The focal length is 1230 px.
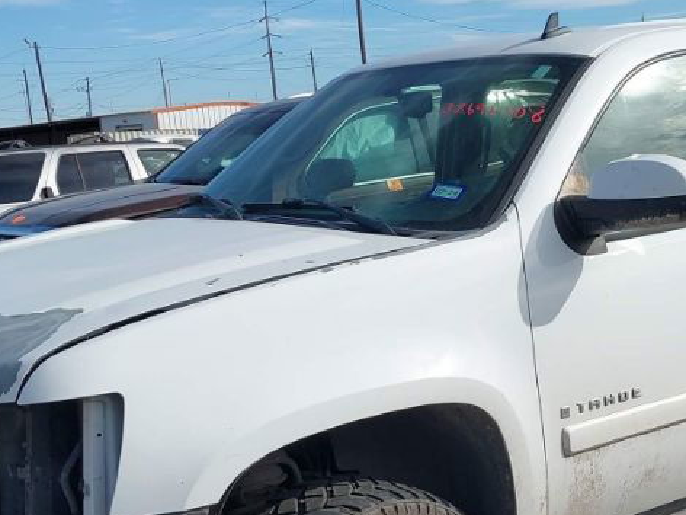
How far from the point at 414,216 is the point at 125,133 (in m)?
17.7

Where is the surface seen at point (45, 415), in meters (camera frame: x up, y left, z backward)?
(-0.37, 0.68, -2.91)

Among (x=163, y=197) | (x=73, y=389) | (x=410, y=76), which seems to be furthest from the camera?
(x=163, y=197)

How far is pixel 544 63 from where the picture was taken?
3.86 m

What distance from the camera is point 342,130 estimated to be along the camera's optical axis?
435 centimetres

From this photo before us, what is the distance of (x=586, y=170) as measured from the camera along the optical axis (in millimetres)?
3605

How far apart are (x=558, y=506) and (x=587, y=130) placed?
1115 mm

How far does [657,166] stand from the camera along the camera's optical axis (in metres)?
3.26

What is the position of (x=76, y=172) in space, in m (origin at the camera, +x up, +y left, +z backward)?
(0.87, 2.75, -13.31)

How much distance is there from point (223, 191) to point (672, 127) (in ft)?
5.23

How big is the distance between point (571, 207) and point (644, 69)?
0.71 m

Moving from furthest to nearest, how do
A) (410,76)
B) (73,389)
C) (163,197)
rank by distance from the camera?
(163,197) → (410,76) → (73,389)

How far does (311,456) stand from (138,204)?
485 centimetres

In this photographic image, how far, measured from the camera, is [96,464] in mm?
2722

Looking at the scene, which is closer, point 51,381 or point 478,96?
point 51,381

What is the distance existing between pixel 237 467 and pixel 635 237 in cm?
144

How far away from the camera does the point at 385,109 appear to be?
4235 millimetres

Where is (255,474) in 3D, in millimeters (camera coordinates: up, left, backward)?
(-557, 224, -3158)

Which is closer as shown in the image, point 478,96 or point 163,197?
point 478,96

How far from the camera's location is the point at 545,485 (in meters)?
3.36

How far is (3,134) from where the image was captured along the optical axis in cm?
1706

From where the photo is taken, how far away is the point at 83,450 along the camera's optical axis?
109 inches
